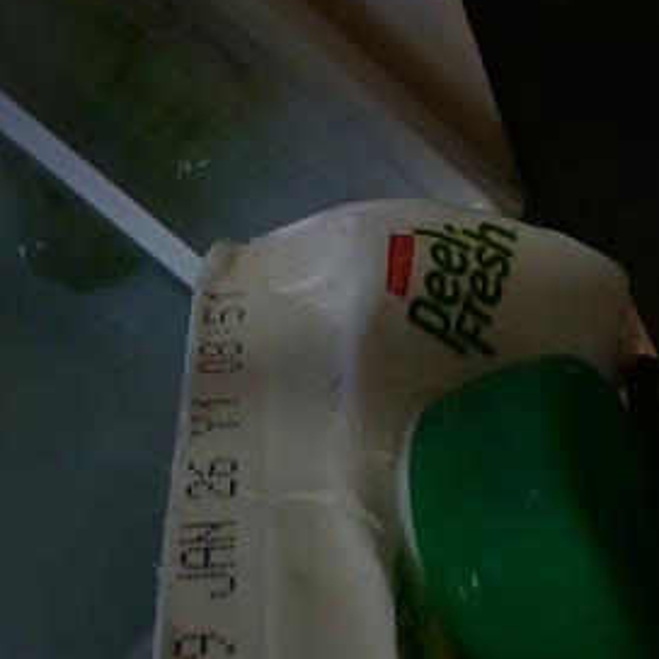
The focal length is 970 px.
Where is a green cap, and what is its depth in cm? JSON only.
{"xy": [536, 507], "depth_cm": 7.0}
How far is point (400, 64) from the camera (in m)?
0.558
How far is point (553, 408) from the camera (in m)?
0.074
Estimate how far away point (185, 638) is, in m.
0.071
